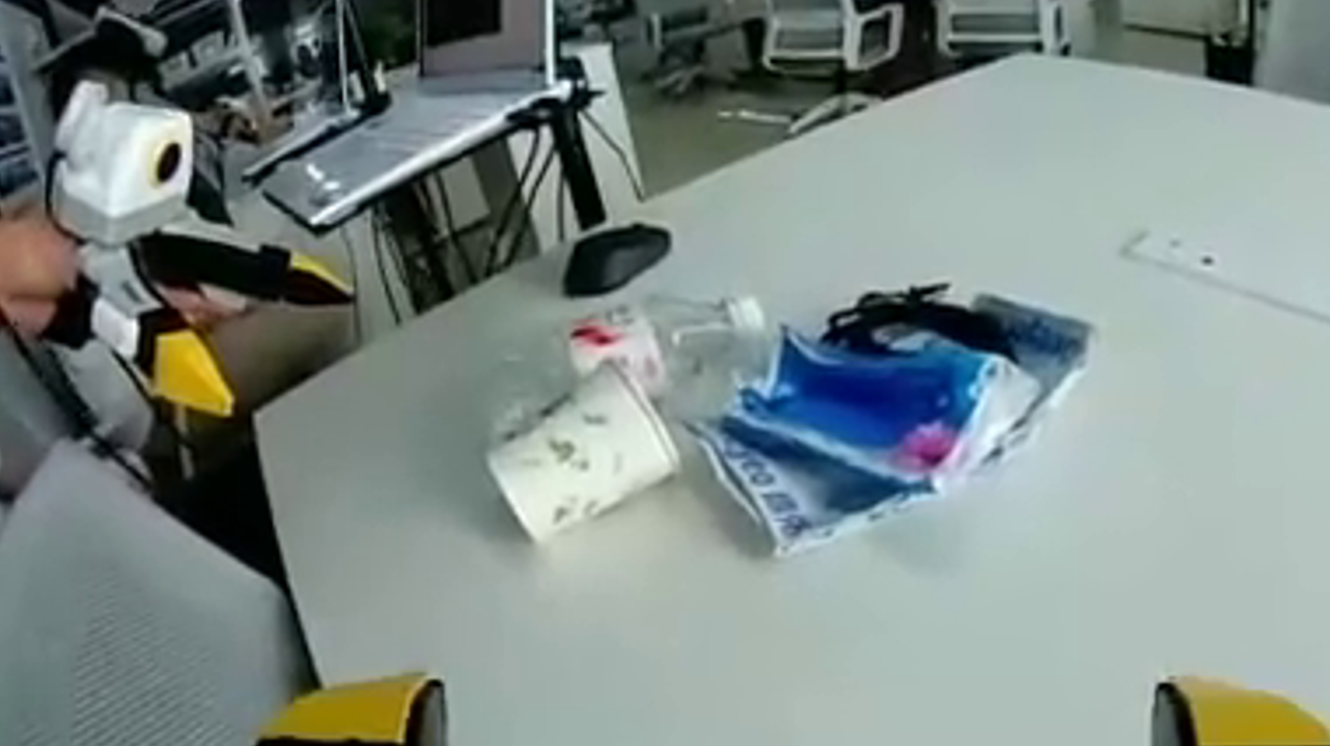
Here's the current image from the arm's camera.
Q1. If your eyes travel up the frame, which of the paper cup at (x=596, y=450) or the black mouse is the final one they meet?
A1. the black mouse

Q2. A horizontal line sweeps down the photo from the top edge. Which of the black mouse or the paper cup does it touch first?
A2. the black mouse

